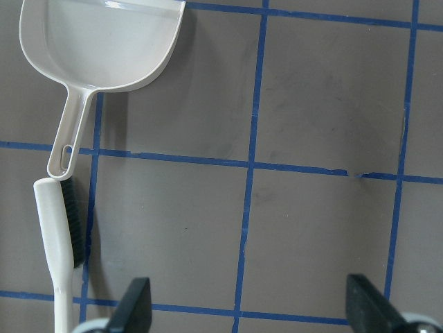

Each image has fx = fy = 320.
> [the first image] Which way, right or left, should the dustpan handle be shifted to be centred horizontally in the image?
right
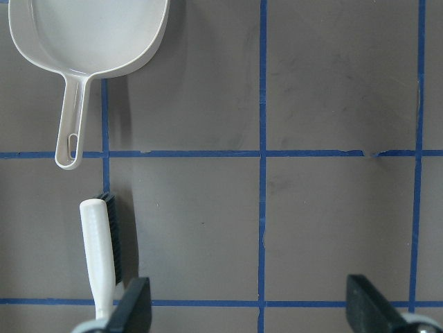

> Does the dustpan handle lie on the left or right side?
left
